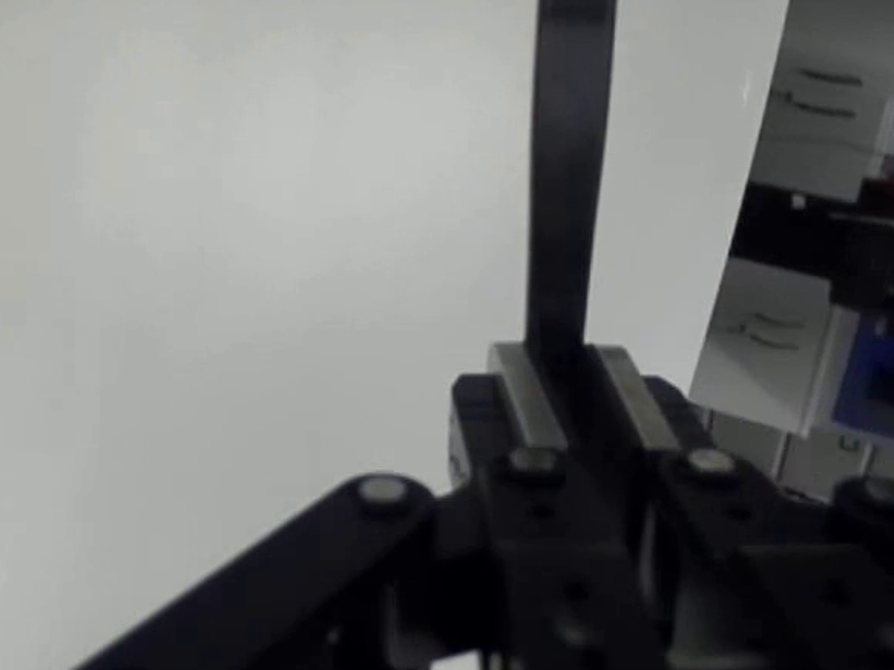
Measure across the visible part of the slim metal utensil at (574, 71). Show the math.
Actual span ≈ 1.1 cm
Edges: (534, 69), (610, 74)
Span in the image = sqrt((610 - 534)^2 + (74 - 69)^2) = 76 px
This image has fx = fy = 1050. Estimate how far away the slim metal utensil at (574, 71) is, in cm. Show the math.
Depth = focal length * actual span / span in the image = 1050 * 1.1 / 76 = 15.2 cm
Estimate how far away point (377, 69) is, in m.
0.26
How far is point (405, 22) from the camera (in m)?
0.27
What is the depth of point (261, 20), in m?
0.21
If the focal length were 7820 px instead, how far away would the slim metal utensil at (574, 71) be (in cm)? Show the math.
Depth = focal length * actual span / span in the image = 7820 * 1.1 / 76 = 113.2 cm
